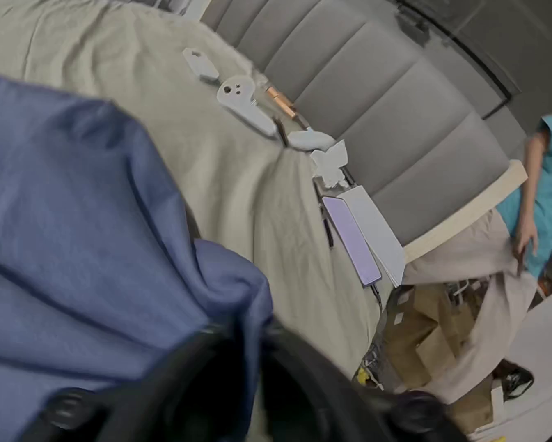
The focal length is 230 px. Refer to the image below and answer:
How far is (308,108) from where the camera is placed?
565mm

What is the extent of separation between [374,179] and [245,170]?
1.196 ft

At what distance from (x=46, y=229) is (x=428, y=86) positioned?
63.9 centimetres

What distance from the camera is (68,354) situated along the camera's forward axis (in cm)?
7.2

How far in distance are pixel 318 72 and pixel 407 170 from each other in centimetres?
32.6

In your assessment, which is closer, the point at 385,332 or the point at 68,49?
the point at 68,49

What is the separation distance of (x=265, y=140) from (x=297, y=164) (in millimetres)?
70

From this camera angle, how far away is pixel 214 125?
30.1cm

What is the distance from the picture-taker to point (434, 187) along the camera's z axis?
0.450 m

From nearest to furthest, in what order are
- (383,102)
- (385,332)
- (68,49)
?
(68,49), (383,102), (385,332)

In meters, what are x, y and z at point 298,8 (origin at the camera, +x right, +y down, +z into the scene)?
(0.086, -0.598, 0.481)

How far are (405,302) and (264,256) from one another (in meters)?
1.547

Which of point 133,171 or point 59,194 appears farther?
point 133,171

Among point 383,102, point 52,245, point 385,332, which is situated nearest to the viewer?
point 52,245

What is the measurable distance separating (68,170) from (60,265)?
6.2 cm

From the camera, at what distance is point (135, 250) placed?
0.115 metres

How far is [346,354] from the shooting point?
22.6cm

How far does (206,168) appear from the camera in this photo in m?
0.240

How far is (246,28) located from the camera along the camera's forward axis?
0.587m

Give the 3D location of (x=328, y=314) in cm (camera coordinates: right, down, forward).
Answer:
(5.8, 10.0, 23.9)

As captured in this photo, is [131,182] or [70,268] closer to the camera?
[70,268]

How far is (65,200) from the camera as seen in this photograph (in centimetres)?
10.0

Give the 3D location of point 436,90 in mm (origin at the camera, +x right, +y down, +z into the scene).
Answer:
(365, -277, 386)
